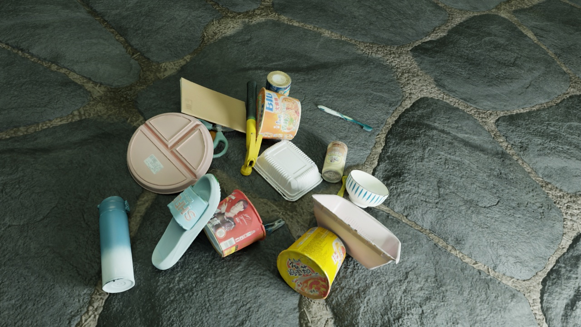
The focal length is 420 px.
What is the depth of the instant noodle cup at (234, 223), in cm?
97.0
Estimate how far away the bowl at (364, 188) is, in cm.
111.8
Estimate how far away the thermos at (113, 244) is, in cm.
93.3
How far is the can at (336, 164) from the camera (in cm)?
118.6
